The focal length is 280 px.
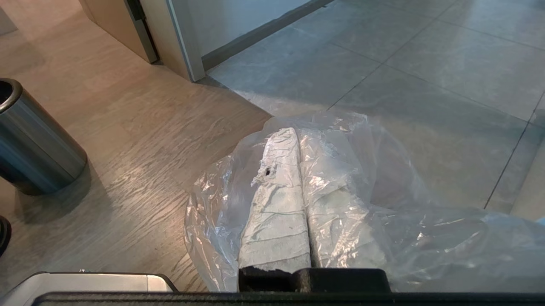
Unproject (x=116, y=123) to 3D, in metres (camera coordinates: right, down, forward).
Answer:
(-0.639, -0.131, 1.114)

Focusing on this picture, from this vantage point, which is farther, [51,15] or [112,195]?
[51,15]

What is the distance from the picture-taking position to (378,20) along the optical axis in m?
1.613

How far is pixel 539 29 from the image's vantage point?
1.500m

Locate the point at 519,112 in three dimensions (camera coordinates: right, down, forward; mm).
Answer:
(1000, -175, 1089)

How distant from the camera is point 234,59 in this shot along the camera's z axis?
1.389m

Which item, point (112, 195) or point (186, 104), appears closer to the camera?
point (112, 195)

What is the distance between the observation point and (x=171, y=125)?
3.601ft

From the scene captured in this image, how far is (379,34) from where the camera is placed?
150.6 cm

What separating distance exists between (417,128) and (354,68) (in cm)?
44.3

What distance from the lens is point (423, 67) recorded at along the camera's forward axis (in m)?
1.303

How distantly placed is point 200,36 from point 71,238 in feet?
3.022

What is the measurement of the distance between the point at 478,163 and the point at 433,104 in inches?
12.31

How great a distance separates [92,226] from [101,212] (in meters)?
0.047

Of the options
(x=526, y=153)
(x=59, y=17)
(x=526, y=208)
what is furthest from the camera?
(x=59, y=17)

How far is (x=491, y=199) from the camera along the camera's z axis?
85.2 centimetres

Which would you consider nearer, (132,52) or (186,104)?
(186,104)

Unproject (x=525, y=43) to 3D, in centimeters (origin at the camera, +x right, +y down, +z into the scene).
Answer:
(133.2, -59.6, 141.6)

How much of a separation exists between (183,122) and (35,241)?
23.70 inches

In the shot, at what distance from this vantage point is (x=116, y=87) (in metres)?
1.267

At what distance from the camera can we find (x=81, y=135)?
1082 millimetres

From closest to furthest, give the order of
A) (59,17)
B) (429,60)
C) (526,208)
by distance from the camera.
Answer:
(526,208), (429,60), (59,17)

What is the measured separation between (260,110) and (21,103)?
0.755 m
